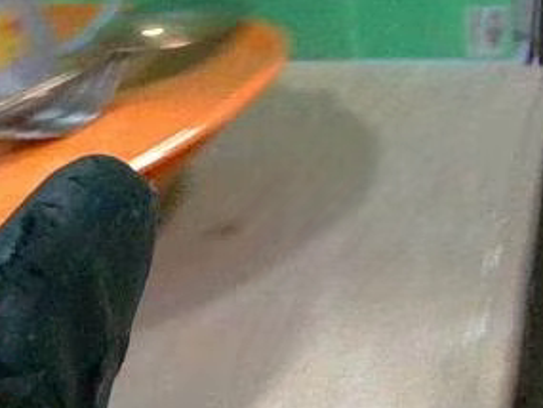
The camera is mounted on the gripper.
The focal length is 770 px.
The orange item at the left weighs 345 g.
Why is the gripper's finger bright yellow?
It isn't yellow; it's black.
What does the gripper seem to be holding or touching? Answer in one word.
Plate
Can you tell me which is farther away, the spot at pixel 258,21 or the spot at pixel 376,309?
The spot at pixel 258,21.
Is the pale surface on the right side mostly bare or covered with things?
Mostly bare
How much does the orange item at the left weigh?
The orange item at the left weighs 345 g.
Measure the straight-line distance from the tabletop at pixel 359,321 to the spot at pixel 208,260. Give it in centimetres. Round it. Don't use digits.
Seven centimetres.
